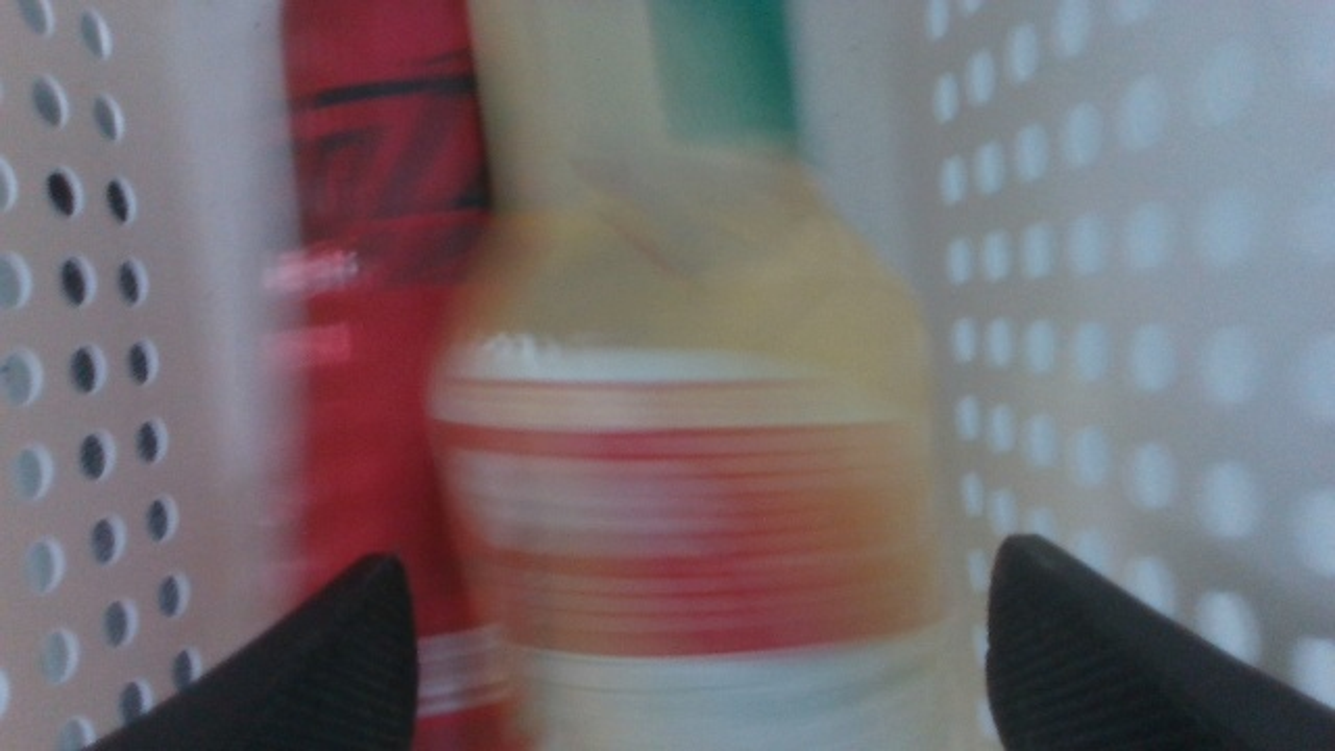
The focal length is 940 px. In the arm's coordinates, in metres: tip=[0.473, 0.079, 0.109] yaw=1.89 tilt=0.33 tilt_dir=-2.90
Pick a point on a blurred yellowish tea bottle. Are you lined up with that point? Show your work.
Blurred yellowish tea bottle: at (689, 480)
Where the gripper would land: (690, 525)
Gap right in the image ≈ -0.001 m
Gap up in the image ≈ 0.008 m
Image right, in the arm's axes = (cos(yaw), sin(yaw)) = (cos(1.89), sin(1.89)) = (-0.314, 0.949)
Image up, in the arm's axes = (-sin(yaw), cos(yaw)) = (-0.949, -0.314)
Move = gap right × image right + gap up × image up = -0.001 × (-0.314, 0.949) + 0.008 × (-0.949, -0.314) = (-0.007, -0.003) m
Goal = tip + move = (0.473, 0.079) + (-0.007, -0.003) = (0.466, 0.076) m
Length of the move = √((-0.007)² + (-0.003)²) = 0.008 m
Lined up (within 0.02 m)? 0.008 < 0.02, so yes
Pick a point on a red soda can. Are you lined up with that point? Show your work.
Red soda can: at (368, 293)
Where the gripper would land: (690, 525)
Gap right in the image ≈ -0.053 m
Gap up in the image ≈ 0.043 m
Image right, in the arm's axes = (cos(yaw), sin(yaw)) = (cos(1.89), sin(1.89)) = (-0.314, 0.949)
Image up, in the arm's axes = (-sin(yaw), cos(yaw)) = (-0.949, -0.314)
Move = gap right × image right + gap up × image up = -0.053 × (-0.314, 0.949) + 0.043 × (-0.949, -0.314) = (-0.024, -0.064) m
Goal = tip + move = (0.473, 0.079) + (-0.024, -0.064) = (0.449, 0.015) m
Length of the move = √((-0.024)² + (-0.064)²) = 0.068 m
Lined up (within 0.02 m)? 0.068 ≥ 0.02, so no
